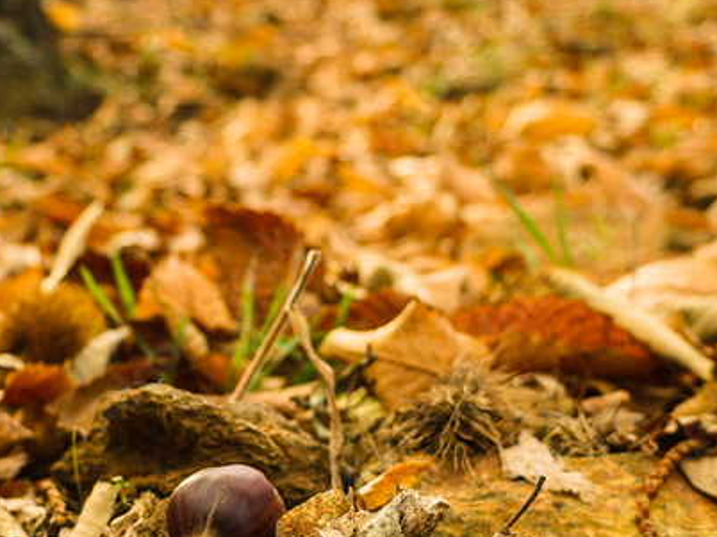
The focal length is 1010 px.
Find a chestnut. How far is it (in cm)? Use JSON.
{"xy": [222, 514], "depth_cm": 22.0}
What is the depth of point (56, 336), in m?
0.324
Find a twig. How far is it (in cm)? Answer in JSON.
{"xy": [330, 395], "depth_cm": 26.8}
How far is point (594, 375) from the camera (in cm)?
32.3
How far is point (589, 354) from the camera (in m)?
0.315
